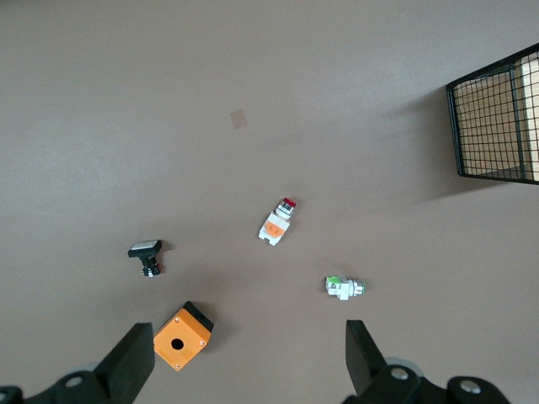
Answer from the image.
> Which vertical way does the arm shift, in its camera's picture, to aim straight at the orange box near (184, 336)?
down
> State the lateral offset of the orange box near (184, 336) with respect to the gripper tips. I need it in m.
left by 0.141 m
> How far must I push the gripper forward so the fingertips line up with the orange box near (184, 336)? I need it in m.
~0.377 m
